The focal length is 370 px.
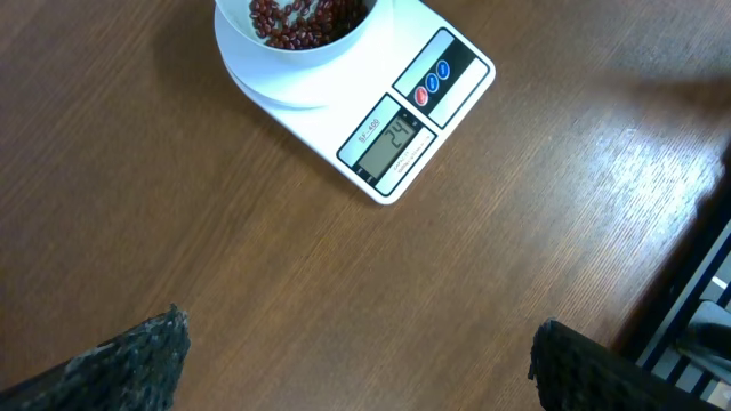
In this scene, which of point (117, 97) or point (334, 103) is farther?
point (117, 97)

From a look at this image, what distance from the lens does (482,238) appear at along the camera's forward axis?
31.6cm

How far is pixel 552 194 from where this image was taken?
0.318m

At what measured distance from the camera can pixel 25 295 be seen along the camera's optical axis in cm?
31.8

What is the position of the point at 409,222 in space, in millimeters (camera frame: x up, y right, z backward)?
(-14, 37, -318)

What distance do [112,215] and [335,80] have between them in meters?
0.227

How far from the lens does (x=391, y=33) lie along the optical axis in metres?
0.300

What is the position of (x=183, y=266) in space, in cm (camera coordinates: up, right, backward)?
(-5.2, -15.7, -31.8)

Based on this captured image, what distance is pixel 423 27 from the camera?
0.307 m

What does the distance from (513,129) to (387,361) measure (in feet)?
0.742

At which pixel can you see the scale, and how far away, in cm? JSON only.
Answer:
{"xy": [400, 131], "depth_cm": 30.6}

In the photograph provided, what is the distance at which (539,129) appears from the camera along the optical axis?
1.059ft

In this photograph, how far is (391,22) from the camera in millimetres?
297

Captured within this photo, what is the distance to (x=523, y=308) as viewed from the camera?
312 mm

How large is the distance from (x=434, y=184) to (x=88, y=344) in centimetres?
32.6

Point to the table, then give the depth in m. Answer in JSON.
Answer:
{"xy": [230, 251], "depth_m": 0.318}

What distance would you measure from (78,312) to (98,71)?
215mm
